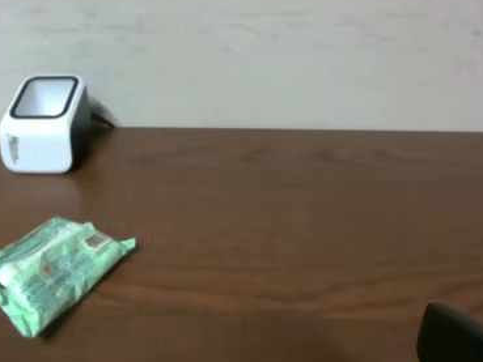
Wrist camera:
the packet z-depth:
305 mm
the packet side relative to gripper (left/right):
left
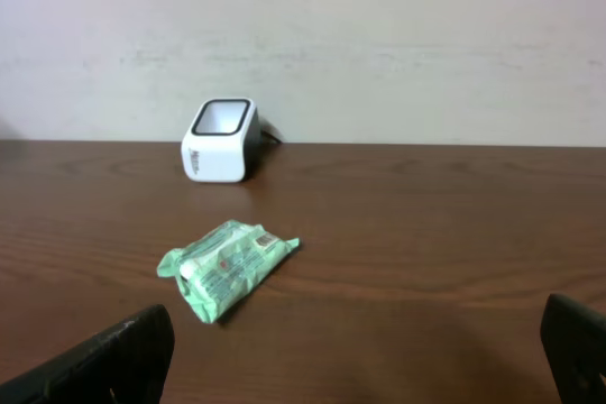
the packet z-depth:
305 mm
the packet side relative to gripper (left/right):
left
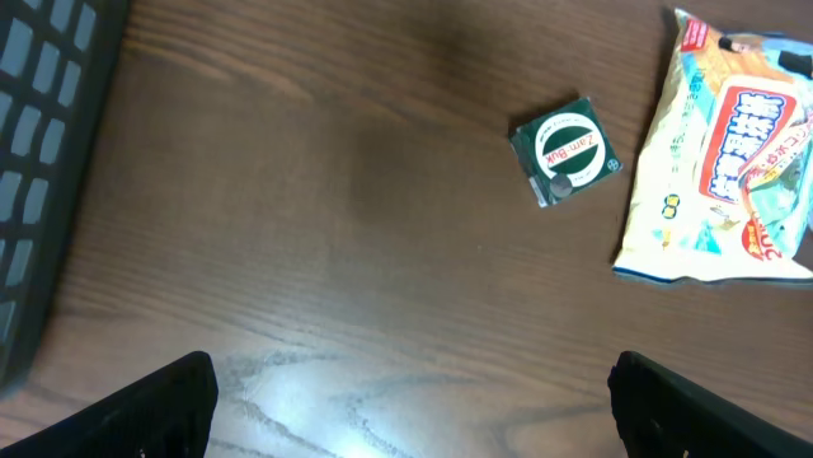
the black basket at pixel x=60, y=33 z-depth:
228 mm
the dark green packet side relative to gripper (left/right):
right
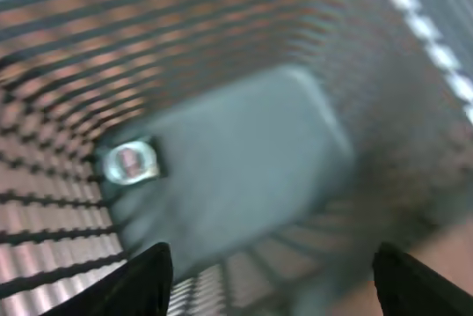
the grey basket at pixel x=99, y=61 z-depth:
286 mm
the grey basket side relative to gripper (left/right):
left
